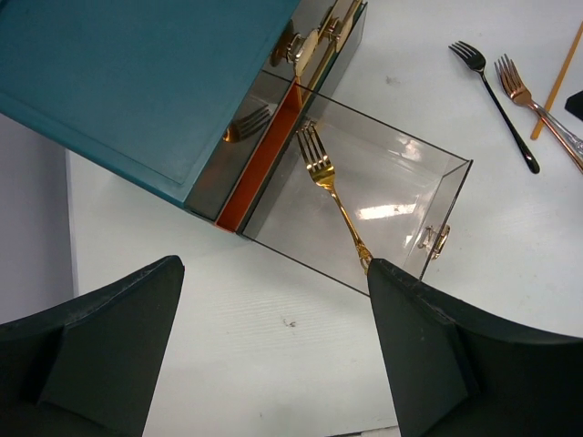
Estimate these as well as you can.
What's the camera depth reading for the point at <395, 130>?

Looks like 13.5 inches.

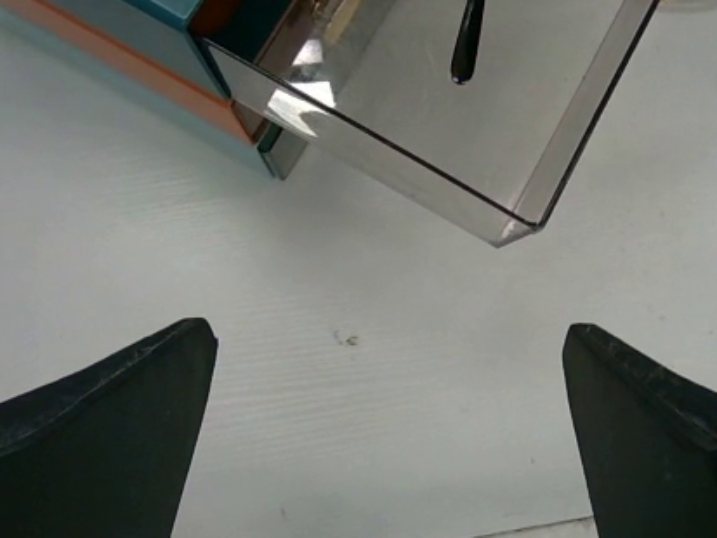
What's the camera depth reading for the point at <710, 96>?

Looks like 18.3 inches.

